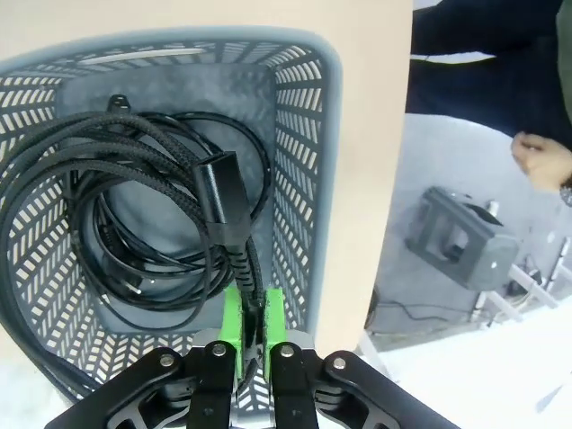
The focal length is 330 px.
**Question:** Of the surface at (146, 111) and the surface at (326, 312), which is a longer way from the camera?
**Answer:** The surface at (326, 312)

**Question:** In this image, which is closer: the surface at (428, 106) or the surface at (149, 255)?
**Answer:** The surface at (149, 255)

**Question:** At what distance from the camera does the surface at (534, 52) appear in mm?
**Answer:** Around 384 mm

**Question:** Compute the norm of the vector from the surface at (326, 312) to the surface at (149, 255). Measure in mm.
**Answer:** Around 217 mm

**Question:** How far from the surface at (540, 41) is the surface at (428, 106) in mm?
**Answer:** Around 399 mm

